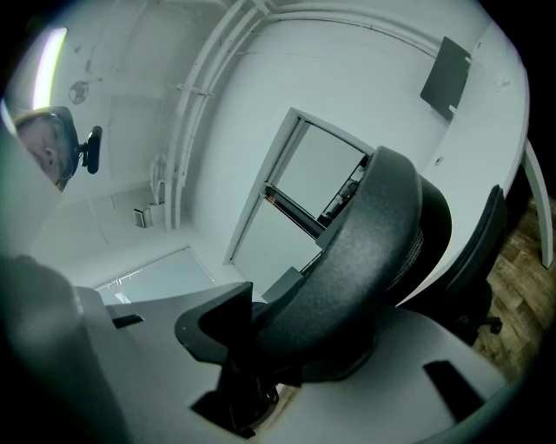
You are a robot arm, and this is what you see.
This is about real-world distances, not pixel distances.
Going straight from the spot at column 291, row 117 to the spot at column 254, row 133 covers 35 centimeters.
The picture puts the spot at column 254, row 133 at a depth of 105 centimeters.
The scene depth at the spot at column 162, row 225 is 184 centimeters.
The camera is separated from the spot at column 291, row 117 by 91 centimeters.
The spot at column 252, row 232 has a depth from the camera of 158 centimeters.
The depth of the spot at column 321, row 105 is 72 centimeters.
